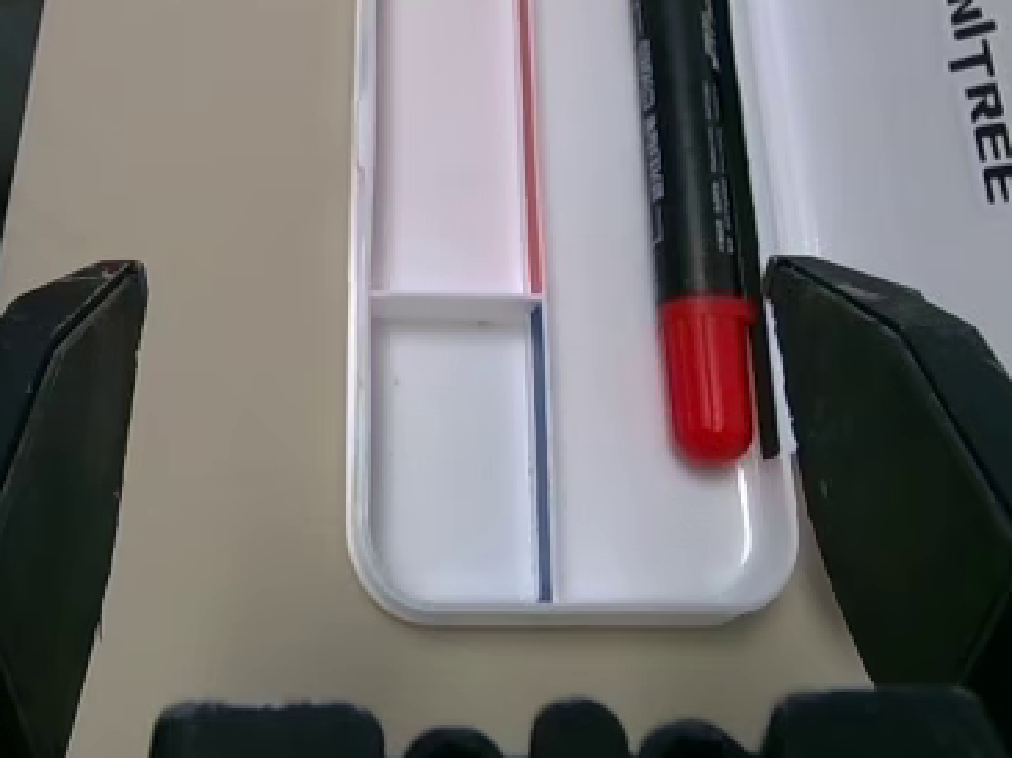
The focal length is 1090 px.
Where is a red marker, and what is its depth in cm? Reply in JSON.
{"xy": [678, 225], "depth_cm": 23.3}
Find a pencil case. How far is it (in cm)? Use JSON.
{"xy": [1010, 159], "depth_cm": 19.5}
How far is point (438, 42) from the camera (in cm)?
25.6
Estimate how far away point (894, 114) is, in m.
0.218
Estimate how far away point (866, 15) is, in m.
0.229
